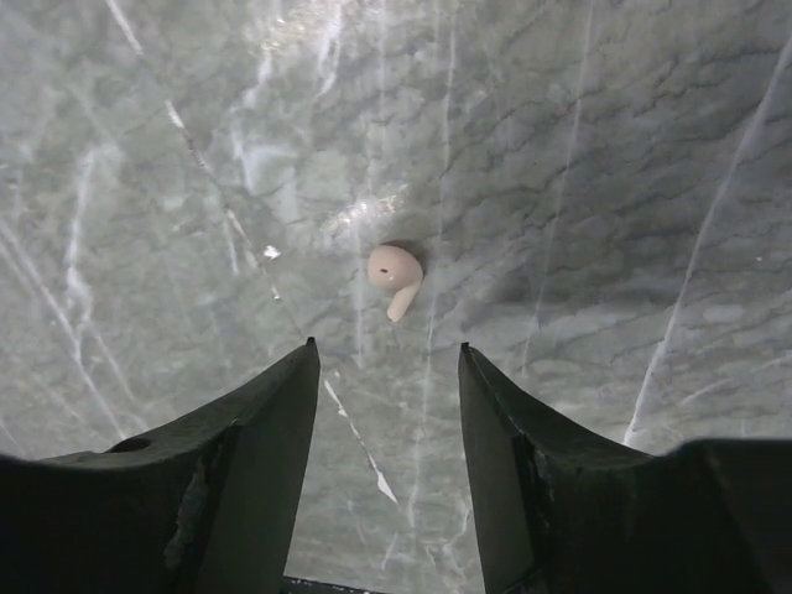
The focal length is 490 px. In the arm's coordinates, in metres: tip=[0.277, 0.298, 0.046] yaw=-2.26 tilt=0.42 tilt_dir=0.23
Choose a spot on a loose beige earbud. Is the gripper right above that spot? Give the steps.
Loose beige earbud: pixel (396, 276)
Where the gripper would land: (420, 297)
Error right in the image ≈ -0.007 m
Error up in the image ≈ 0.011 m
Image right, in the arm's axes = (cos(yaw), sin(yaw)) = (cos(-2.26), sin(-2.26)) = (-0.636, -0.772)
Image up, in the arm's axes = (-sin(yaw), cos(yaw)) = (0.772, -0.636)
Move = error right * image right + error up * image up = -0.007 * (-0.636, -0.772) + 0.011 * (0.772, -0.636) = (0.013, -0.002) m
Target = tip + move = (0.277, 0.298) + (0.013, -0.002) = (0.290, 0.296) m
Length of the move = sqrt(0.013^2 + (-0.002)^2) = 0.013 m
Lined up (within 0.02 m)? 0.013 < 0.02, so yes
